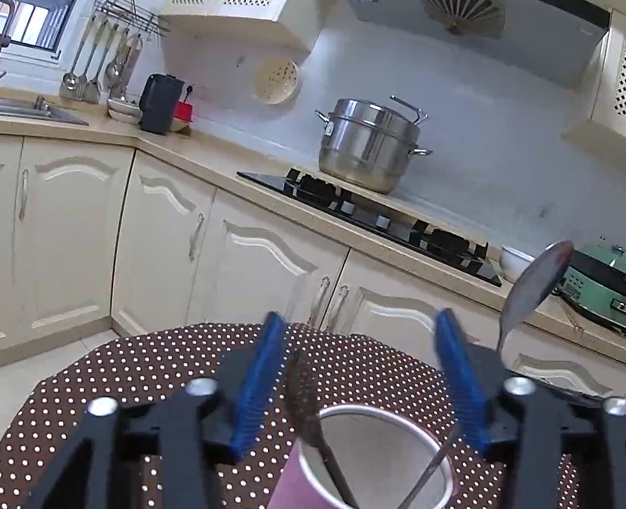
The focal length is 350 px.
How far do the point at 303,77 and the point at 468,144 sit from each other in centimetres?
75.0

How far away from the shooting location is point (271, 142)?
4.836 feet

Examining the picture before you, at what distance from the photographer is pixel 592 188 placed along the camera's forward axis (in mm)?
969

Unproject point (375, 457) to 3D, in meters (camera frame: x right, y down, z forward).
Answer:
(0.031, 0.115, 0.172)

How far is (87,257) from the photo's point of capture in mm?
1037

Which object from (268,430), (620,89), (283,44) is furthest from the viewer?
(283,44)

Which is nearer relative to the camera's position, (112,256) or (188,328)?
(188,328)

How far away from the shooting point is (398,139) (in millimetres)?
940

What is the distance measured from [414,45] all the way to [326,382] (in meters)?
1.302

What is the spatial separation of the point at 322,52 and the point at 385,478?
1.516m

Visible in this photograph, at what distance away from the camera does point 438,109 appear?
1174 millimetres

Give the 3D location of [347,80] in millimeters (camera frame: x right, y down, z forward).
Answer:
(125, -702, 1300)

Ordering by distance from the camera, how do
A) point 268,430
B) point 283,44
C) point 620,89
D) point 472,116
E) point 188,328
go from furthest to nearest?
point 283,44
point 472,116
point 620,89
point 188,328
point 268,430

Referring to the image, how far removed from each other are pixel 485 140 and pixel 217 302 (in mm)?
1058

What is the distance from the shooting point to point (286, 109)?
142.6 cm

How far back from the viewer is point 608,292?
65.5cm

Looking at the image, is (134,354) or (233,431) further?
(134,354)

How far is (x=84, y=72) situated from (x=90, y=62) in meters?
0.052

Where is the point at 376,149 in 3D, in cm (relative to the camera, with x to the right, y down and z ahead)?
(17.6, -29.3, 94.4)

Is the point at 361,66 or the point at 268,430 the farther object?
the point at 361,66

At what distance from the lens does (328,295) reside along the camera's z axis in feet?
2.677

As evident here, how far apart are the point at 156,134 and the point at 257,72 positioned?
0.545m

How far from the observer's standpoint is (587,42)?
1.974ft
